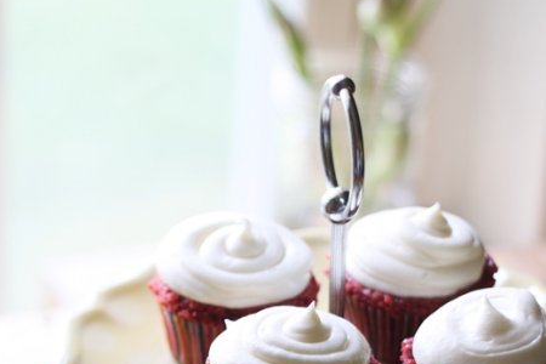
Tell me the actual length of the metal ring handle. (Unit: millimetres)
=> ~58 mm.
